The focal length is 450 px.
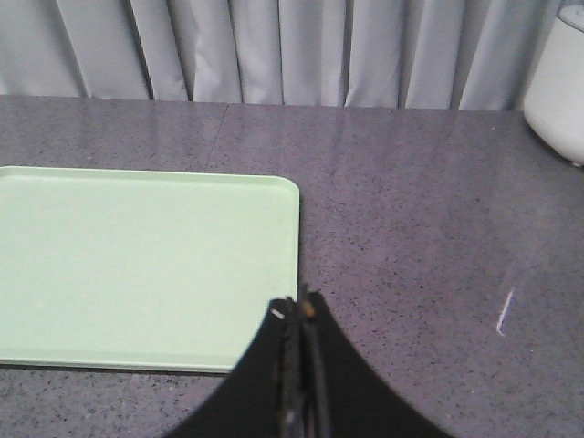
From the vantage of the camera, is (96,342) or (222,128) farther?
(222,128)

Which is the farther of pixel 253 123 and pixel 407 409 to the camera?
pixel 253 123

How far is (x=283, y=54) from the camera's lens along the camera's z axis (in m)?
0.685

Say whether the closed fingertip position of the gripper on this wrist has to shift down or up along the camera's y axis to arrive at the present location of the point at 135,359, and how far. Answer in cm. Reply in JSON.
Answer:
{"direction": "down", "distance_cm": 8.0}

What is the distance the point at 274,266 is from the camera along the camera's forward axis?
423 mm

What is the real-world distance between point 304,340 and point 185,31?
0.688 m

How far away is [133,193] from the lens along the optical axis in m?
0.513

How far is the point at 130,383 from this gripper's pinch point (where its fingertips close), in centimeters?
25.7

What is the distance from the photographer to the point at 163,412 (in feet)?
1.011

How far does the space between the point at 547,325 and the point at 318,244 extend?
20.9 cm

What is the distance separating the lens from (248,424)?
0.063 meters

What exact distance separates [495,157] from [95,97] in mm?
618

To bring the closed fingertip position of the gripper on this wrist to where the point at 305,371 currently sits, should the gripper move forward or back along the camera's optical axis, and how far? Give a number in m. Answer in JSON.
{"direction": "back", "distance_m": 0.026}

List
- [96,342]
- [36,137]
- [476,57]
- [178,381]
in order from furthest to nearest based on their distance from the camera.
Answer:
[476,57], [36,137], [96,342], [178,381]

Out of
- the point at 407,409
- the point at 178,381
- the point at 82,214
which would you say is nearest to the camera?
the point at 407,409

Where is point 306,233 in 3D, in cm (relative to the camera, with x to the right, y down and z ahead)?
(1.8, 2.6, 46.8)

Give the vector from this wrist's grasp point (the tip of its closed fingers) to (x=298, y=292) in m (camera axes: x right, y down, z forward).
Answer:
(0.005, 0.042, 0.276)

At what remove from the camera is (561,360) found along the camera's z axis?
13.69 inches

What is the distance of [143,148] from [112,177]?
0.085 m

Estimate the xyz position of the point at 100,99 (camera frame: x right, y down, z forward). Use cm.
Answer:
(-30.7, -17.8, 73.7)

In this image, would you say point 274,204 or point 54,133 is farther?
point 54,133

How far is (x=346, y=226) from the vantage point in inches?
18.83

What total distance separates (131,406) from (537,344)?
0.310 m

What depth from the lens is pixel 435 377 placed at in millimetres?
335

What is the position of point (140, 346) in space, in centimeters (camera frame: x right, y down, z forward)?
(-11.4, 10.6, 34.9)

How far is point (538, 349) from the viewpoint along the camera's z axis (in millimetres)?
356

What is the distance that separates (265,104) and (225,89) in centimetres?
6.9
